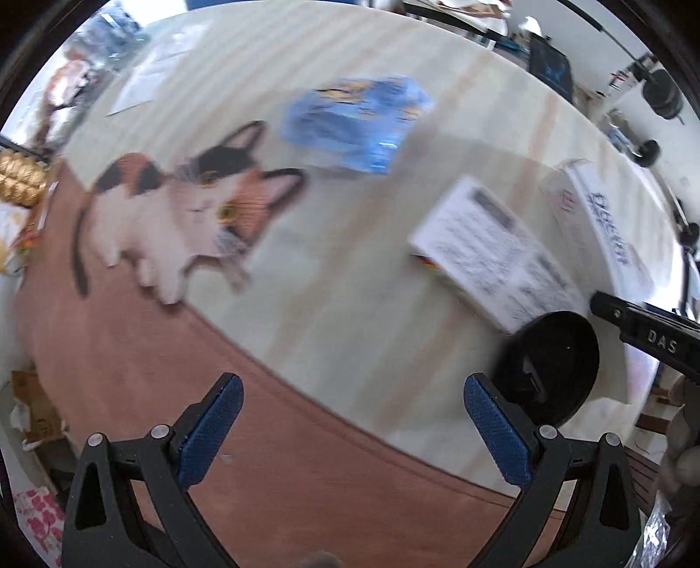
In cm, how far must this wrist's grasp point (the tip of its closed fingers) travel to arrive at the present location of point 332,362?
3.6

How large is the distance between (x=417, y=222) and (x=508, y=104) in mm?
165

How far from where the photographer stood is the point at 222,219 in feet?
0.569

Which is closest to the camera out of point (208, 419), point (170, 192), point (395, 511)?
point (208, 419)

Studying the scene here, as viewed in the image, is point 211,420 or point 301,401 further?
point 301,401

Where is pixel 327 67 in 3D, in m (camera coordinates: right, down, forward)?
(-0.022, -0.208, 0.179)

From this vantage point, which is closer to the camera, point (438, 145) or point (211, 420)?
point (211, 420)

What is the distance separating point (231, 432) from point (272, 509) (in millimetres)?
77

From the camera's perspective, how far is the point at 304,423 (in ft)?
0.532

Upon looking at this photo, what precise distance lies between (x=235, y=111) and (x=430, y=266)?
21.0 centimetres

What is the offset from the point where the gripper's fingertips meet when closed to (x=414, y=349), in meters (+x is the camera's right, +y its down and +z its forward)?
(0.040, 0.000, 0.031)

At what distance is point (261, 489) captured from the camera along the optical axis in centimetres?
16.0

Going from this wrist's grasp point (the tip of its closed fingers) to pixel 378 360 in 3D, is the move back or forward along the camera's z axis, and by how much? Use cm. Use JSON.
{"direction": "forward", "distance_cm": 3.2}

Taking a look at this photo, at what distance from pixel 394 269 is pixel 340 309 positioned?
4.2 centimetres

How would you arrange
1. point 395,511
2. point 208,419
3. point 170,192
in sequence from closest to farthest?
point 208,419, point 395,511, point 170,192

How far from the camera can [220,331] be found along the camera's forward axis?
0.168m

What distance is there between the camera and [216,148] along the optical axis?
178 mm

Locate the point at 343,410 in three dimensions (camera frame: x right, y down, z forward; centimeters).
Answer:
(-0.5, 7.4, 16.1)

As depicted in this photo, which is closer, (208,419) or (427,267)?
(208,419)

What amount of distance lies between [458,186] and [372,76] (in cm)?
12.9

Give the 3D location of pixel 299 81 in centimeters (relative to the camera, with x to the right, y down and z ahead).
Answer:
(-4.5, -18.9, 17.9)

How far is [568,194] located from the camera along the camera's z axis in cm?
14.1

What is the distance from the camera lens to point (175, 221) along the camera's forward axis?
0.176 meters

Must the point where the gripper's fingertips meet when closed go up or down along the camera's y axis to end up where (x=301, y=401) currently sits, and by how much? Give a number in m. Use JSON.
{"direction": "down", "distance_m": 0.035}

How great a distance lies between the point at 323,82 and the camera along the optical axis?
178 mm

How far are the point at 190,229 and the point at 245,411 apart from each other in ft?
0.460

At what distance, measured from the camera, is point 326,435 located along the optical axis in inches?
6.33
